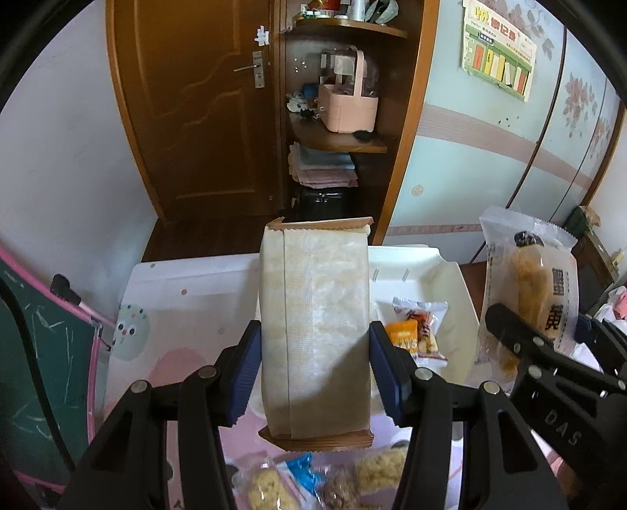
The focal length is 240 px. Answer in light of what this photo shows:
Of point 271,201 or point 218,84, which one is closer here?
point 218,84

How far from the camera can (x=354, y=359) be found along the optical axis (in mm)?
101

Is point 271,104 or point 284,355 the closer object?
point 284,355

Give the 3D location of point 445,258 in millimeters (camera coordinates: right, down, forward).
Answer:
(768, -43, 1239)

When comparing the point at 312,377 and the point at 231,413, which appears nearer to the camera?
the point at 231,413

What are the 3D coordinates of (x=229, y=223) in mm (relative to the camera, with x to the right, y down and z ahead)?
(-523, -270, 1461)

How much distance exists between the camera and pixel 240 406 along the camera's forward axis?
71 millimetres

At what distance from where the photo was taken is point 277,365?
10.0 cm

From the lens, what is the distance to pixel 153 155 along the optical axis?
1073 mm

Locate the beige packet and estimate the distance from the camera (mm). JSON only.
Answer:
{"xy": [314, 334], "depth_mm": 103}

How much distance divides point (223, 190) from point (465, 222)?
4.472ft

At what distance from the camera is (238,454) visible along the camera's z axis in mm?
247

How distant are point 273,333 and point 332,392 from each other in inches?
1.49

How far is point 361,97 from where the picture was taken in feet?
2.145

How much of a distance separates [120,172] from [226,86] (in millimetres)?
720

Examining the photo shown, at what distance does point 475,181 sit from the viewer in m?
0.808

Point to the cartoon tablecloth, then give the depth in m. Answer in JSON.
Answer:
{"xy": [175, 310], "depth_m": 0.380}

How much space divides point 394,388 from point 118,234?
138.6 centimetres

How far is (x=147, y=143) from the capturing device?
39.58 inches
